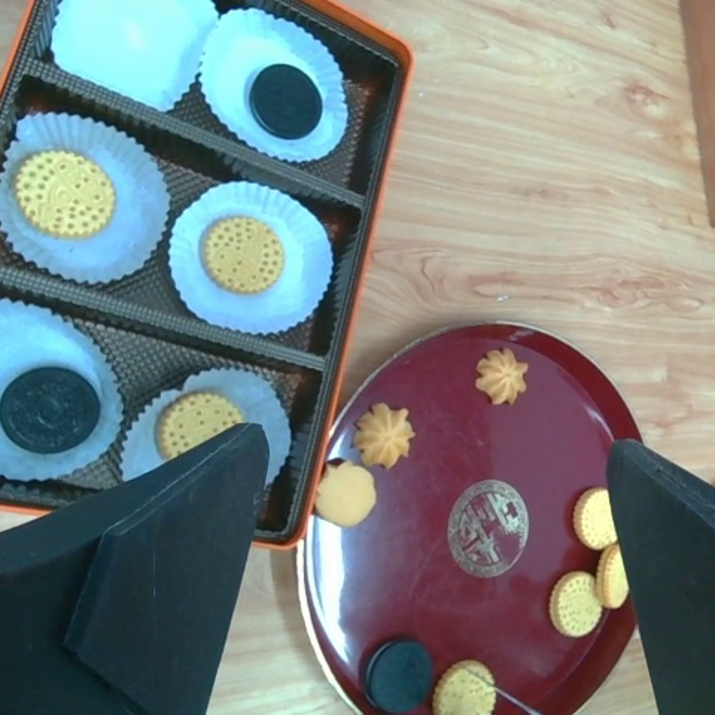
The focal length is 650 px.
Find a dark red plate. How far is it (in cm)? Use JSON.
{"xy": [440, 574], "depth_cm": 45.0}
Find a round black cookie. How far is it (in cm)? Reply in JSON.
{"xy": [49, 402], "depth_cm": 33.2}
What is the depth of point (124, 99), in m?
0.336
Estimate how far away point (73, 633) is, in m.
0.073
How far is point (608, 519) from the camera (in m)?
0.513
